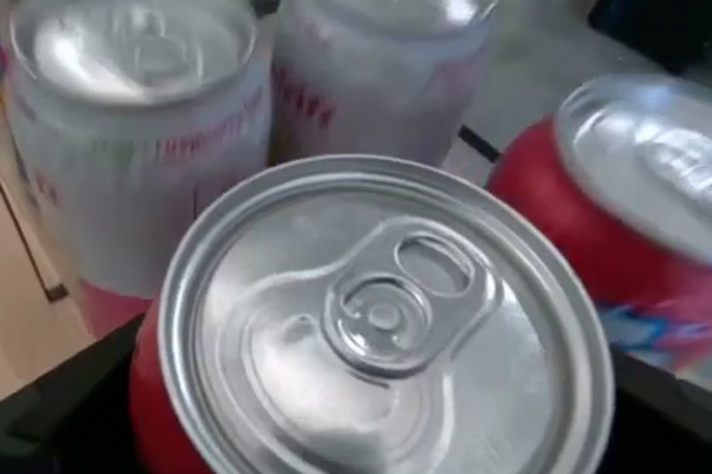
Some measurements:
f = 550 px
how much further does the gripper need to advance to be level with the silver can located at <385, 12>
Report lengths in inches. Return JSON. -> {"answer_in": 2.5}
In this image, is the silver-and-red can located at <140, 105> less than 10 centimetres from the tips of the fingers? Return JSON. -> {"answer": true}
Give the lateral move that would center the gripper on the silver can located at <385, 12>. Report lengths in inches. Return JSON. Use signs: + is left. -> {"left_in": -0.7}
